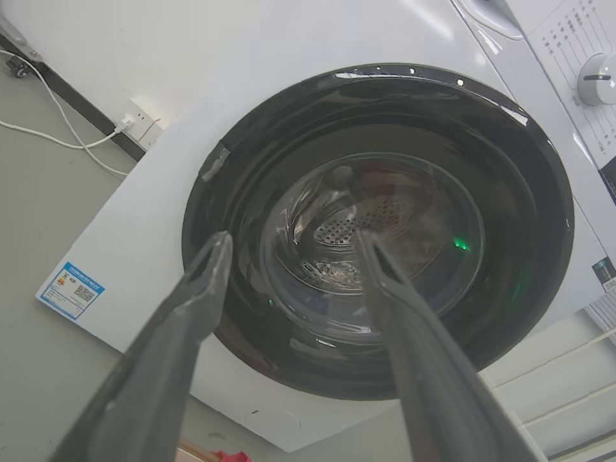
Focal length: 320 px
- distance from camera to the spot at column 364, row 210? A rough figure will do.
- Its depth is about 468 millimeters.
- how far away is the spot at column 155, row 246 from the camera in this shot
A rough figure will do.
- Looks like 453 millimeters.
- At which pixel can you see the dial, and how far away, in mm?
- column 600, row 78, 342 millimeters
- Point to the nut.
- I can't find the nut in this picture.
